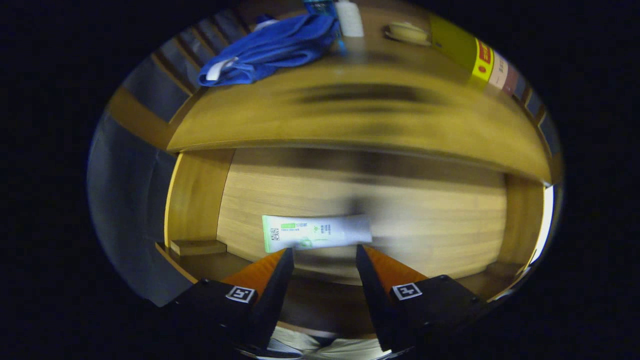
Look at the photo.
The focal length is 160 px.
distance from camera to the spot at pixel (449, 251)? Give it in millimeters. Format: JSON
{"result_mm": 162}
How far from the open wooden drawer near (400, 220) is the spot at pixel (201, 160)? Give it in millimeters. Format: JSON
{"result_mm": 317}
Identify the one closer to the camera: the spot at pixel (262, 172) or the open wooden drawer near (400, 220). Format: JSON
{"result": "open wooden drawer near (400, 220)"}
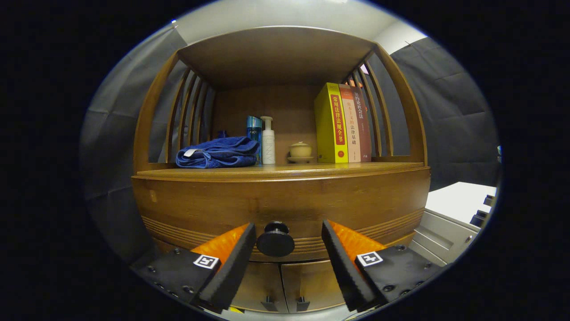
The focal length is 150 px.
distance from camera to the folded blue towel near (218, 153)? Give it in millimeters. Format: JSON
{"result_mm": 306}
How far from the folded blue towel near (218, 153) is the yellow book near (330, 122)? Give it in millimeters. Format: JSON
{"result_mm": 350}
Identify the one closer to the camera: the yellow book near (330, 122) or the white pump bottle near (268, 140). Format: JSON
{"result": "yellow book"}
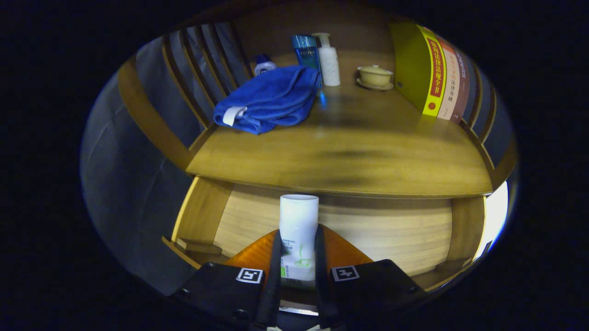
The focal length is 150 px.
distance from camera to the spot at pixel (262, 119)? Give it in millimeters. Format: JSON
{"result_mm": 227}
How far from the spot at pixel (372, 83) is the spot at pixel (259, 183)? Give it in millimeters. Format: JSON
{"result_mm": 374}
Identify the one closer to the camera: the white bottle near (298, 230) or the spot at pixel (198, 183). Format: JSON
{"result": "white bottle near (298, 230)"}
